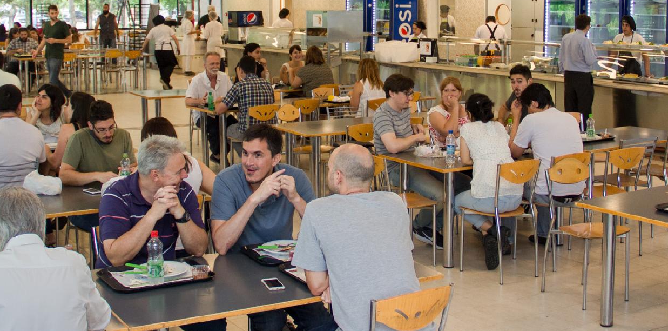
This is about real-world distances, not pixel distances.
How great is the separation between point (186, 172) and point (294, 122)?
4332 millimetres

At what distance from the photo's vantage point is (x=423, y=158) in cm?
591

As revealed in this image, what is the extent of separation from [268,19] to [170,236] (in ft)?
55.4

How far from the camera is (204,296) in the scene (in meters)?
3.09

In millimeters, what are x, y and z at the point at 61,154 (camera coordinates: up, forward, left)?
(68, 5629, 1674)

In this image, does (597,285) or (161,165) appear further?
(597,285)

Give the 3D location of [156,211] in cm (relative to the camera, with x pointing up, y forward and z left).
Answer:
(-17, 344, 66)

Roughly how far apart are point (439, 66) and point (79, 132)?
684cm

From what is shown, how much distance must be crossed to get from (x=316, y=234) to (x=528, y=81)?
4463 millimetres

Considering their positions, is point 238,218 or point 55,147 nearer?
point 238,218

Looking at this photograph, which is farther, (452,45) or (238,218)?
(452,45)

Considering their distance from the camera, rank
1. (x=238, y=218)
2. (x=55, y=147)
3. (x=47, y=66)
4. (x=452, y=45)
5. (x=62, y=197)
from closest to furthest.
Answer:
1. (x=238, y=218)
2. (x=62, y=197)
3. (x=55, y=147)
4. (x=452, y=45)
5. (x=47, y=66)

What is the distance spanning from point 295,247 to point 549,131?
9.41 ft

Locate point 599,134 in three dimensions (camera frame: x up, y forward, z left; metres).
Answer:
(0.22, 6.76, -1.93)

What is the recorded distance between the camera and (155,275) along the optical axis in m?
3.23

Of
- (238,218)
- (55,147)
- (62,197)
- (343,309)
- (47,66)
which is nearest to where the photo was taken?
(343,309)

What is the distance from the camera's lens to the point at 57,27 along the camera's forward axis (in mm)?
14519

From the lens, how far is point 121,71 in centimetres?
1613

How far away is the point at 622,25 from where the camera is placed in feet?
35.6

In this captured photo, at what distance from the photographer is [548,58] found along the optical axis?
10.6 meters

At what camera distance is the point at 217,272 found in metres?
3.37

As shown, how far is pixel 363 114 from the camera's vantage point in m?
8.39

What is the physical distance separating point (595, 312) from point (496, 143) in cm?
120
